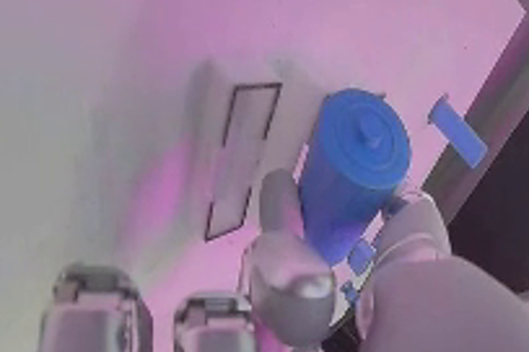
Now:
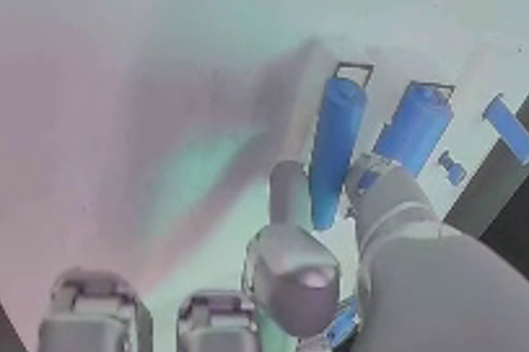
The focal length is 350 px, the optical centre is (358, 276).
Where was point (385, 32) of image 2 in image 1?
[300, 40]
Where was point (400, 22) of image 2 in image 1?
[318, 27]
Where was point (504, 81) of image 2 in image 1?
[448, 81]
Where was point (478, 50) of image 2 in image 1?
[417, 52]
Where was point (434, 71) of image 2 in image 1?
[366, 78]
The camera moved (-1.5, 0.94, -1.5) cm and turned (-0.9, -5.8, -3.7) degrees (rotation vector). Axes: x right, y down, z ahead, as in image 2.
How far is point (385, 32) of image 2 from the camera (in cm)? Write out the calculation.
Match in image 1: (300, 40)
Lens distortion: too large to triangulate
Depth by eye: about 12.5 cm
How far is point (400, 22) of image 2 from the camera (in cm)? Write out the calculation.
Match in image 1: (318, 27)
Lens distortion: too large to triangulate
Depth by eye: about 12.6 cm
